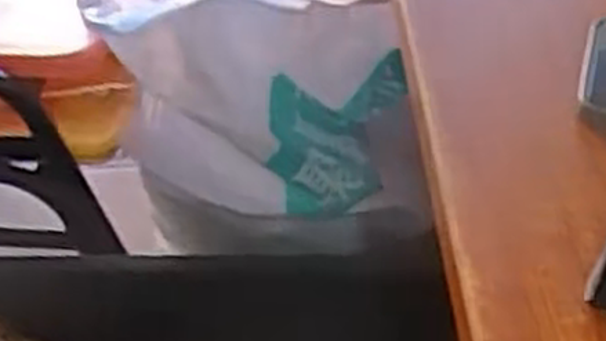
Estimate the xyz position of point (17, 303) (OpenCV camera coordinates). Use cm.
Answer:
(-22.0, 10.3, 87.8)

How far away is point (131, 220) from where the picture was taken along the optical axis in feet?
4.604

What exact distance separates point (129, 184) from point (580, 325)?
1.018m

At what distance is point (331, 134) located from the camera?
883mm

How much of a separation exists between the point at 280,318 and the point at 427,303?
4.68 inches

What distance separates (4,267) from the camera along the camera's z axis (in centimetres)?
85.8

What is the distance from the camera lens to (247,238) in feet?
3.189

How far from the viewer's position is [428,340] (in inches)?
34.21

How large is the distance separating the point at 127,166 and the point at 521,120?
0.849 meters

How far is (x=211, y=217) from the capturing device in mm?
982

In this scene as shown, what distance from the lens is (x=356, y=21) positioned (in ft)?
2.515

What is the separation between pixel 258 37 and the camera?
0.791 m

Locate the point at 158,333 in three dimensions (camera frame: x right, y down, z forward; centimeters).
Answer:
(-11.6, 13.2, 90.0)

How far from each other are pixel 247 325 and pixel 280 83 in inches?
7.68

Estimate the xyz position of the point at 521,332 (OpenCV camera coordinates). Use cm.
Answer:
(8.3, 6.2, 40.9)

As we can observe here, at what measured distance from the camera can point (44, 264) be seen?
0.854 metres
